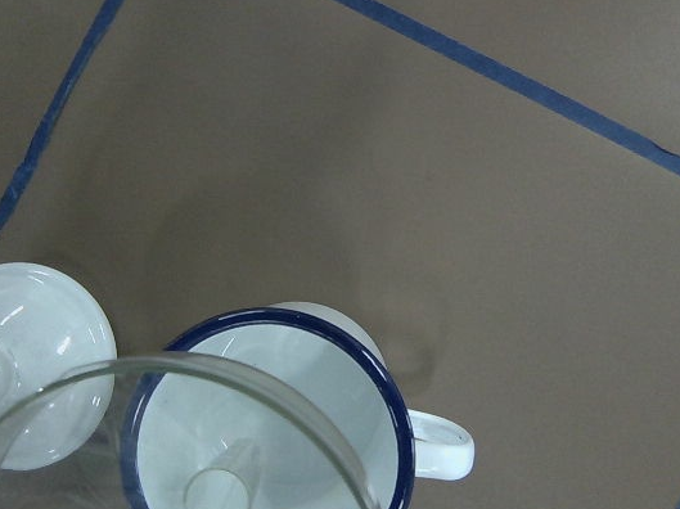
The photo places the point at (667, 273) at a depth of 31.0 cm.
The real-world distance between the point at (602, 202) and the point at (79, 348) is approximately 28.4 cm.
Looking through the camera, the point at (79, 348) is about 31.2 cm away.
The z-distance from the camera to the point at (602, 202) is 31.2 cm.
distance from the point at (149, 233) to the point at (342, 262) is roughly 10.7 cm
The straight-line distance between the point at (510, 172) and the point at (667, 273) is 9.6 cm.
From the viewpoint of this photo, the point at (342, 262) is 32.1 cm away.
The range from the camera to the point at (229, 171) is 32.4 cm.
